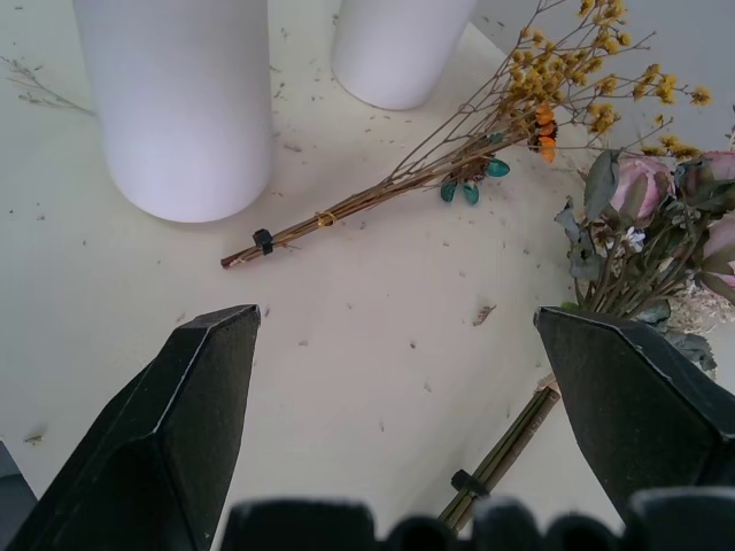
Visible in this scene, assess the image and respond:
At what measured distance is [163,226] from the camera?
8.82 inches

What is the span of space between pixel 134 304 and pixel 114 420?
160 millimetres

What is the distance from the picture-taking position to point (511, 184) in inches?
12.18

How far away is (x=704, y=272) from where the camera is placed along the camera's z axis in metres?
0.255

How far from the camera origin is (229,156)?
20.5 cm

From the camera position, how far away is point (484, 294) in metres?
0.268

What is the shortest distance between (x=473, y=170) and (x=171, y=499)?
277 mm

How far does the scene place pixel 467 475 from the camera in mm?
211

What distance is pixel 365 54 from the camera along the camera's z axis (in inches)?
11.08

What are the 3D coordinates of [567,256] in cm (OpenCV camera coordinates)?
(13.4, -1.2, 29.2)

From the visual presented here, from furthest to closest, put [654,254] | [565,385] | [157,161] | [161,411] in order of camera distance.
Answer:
[654,254] → [157,161] → [565,385] → [161,411]

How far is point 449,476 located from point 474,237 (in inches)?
5.60

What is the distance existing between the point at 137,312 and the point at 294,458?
9.6 cm

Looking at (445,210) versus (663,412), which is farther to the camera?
(445,210)

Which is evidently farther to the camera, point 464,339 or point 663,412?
point 464,339

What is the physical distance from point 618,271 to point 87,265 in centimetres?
28.7

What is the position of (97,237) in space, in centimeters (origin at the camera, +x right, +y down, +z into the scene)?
(-12.5, -1.8, 21.2)

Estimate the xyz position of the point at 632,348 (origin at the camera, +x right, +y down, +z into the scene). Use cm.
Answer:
(4.3, 1.2, 7.2)

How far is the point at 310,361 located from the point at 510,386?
4.37 inches

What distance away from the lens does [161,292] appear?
210mm

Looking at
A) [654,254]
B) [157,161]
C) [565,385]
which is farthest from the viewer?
[654,254]

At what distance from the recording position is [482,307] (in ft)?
0.867

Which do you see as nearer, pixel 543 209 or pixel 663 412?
pixel 663 412
